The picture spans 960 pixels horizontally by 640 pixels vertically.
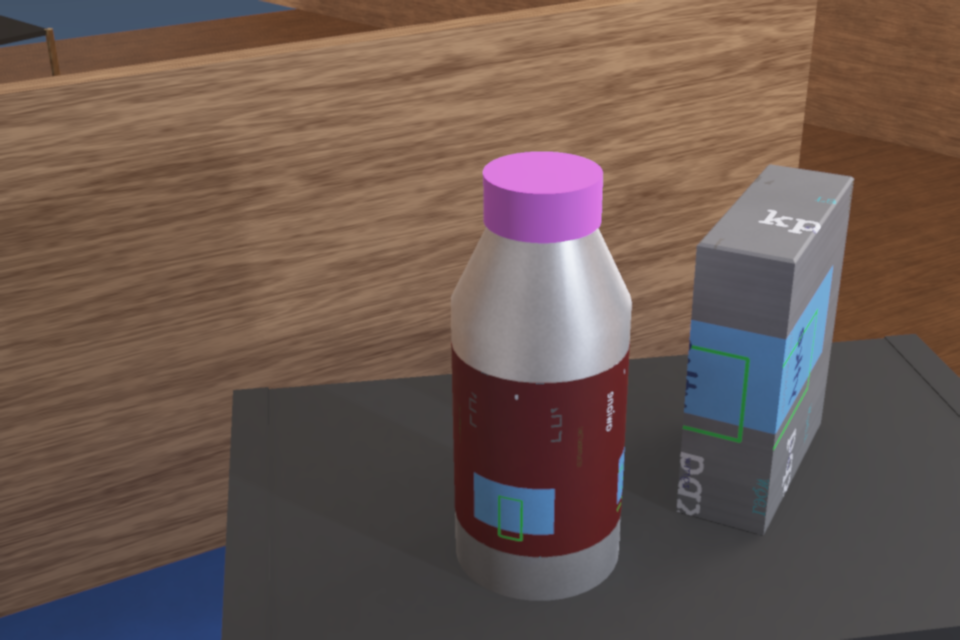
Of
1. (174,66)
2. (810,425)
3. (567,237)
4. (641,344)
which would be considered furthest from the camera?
(641,344)

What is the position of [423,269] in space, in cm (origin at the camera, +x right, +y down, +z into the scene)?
(-3.7, -3.3, 81.8)

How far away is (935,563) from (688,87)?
559 mm

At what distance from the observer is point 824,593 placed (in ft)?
1.139

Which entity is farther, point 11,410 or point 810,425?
point 11,410

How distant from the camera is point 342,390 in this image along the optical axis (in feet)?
1.474

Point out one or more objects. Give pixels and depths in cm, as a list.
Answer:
- bottle [539, 384]: 31.4 cm

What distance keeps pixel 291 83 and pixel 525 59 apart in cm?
15.8

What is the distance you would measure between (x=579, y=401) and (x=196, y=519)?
544 millimetres

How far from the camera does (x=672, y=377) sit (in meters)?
0.455

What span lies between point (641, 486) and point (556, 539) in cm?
6.6

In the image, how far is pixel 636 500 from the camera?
38.7 cm

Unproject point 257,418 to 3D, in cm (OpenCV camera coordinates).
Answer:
(-7.7, 3.4, 43.2)

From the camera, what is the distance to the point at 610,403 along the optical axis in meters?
0.326

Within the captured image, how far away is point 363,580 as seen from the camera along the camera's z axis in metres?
0.354

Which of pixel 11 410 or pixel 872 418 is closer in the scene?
pixel 872 418

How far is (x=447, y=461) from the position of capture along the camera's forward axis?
0.408 meters

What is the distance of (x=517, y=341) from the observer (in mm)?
310
